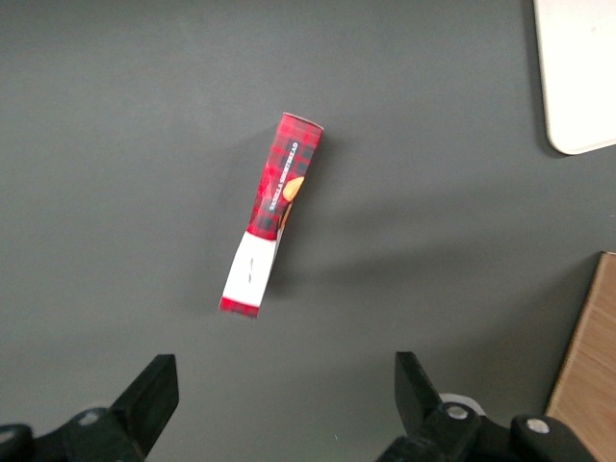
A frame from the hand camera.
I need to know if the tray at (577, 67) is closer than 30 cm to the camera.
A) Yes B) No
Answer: B
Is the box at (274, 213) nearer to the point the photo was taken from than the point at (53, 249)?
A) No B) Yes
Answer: B
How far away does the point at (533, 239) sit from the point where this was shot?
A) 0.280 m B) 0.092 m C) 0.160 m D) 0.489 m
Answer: D
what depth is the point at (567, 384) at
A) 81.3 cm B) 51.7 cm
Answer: B
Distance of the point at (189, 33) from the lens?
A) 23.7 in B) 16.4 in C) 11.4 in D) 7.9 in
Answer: B
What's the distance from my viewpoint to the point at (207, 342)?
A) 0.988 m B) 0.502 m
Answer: B
